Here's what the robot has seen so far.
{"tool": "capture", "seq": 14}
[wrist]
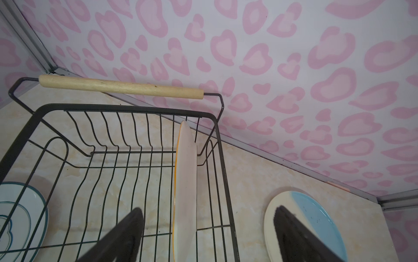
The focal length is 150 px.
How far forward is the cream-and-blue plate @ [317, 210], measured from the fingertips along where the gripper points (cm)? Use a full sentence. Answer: The cream-and-blue plate @ [317, 210] lies ahead of the gripper tips, along the gripper axis, by 20 centimetres.
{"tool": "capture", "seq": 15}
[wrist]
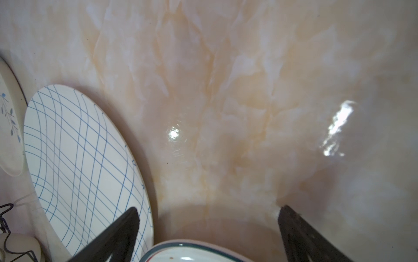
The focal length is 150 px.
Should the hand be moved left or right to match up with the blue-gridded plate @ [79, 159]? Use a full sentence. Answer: Relative to my fingers, the blue-gridded plate @ [79, 159] is on my left.
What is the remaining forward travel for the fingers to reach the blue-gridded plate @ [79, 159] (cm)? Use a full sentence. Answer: The approach depth from the fingertips to the blue-gridded plate @ [79, 159] is about 9 centimetres.
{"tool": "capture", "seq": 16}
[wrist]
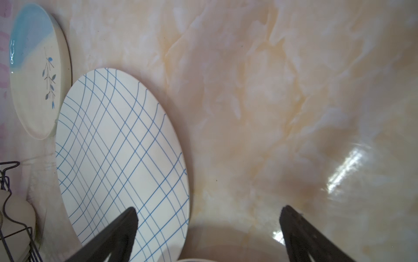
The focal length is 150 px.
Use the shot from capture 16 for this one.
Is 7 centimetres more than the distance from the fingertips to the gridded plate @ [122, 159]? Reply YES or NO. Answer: NO
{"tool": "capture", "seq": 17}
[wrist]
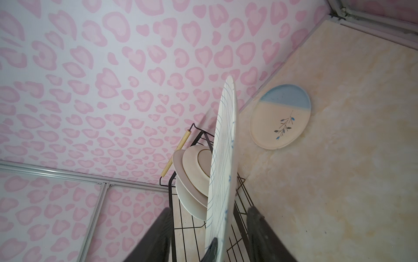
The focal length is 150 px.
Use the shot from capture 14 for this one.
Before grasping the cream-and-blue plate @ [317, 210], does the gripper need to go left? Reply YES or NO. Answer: NO
